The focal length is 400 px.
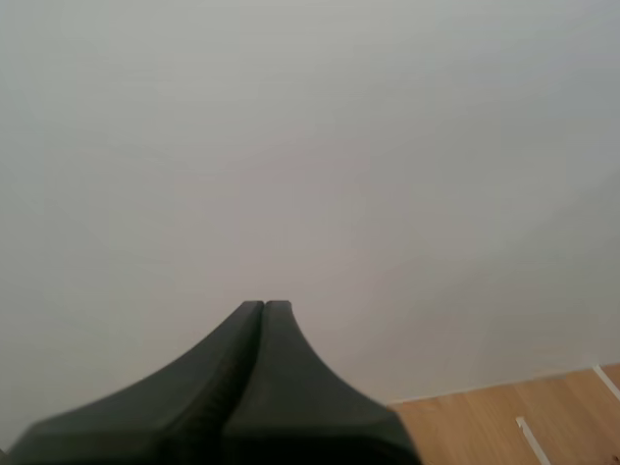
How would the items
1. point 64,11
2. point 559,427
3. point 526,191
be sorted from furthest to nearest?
point 559,427
point 526,191
point 64,11

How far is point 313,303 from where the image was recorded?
1.620ft

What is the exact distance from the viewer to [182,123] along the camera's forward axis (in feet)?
1.127

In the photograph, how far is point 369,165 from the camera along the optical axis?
0.391 m

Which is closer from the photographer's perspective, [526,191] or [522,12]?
[522,12]

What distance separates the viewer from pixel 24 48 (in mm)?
295

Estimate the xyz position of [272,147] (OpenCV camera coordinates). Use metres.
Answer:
(-0.034, -0.079, 0.367)

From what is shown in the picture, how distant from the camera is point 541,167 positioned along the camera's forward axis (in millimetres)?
418

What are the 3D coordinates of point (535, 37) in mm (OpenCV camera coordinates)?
(196, -170, 339)

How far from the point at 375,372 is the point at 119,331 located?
363mm

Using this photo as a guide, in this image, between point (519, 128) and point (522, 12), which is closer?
point (522, 12)

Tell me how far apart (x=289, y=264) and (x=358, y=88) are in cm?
20.5

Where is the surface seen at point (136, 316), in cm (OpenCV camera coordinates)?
(-20.6, 10.0, 46.9)

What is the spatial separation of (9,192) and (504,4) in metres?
0.461

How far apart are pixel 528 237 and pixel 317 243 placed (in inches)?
10.15

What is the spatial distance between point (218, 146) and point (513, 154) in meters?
0.296

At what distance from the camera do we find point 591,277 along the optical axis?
531 mm

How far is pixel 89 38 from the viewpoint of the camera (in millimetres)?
296

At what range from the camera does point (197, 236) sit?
1.360ft

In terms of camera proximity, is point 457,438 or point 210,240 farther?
point 457,438

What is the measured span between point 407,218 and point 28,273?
1.337ft

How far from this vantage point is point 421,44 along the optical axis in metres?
0.331

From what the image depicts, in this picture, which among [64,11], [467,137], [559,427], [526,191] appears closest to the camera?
[64,11]
